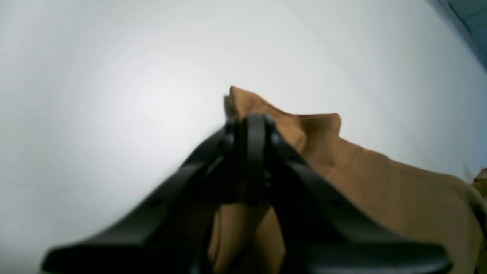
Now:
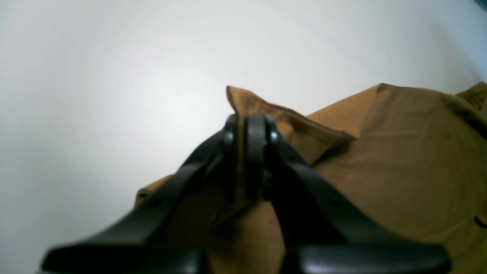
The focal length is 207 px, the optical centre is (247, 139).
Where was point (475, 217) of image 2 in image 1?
out of view
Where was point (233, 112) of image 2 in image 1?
hidden
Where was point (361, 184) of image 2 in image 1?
out of view
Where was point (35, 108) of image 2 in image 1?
out of view
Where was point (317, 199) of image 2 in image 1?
on the gripper
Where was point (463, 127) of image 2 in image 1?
out of view
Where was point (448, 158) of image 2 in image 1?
out of view
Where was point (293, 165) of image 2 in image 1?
on the gripper
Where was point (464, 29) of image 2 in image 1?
out of view
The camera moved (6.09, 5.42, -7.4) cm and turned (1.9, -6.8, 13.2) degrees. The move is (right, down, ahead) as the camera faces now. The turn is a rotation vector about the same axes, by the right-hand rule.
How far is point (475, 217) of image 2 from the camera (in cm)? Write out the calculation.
Match in image 1: out of view, so can't triangulate
Depth ~ 23.2 cm
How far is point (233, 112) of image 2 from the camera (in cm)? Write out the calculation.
Match in image 1: hidden, so can't triangulate
Depth ~ 18.6 cm
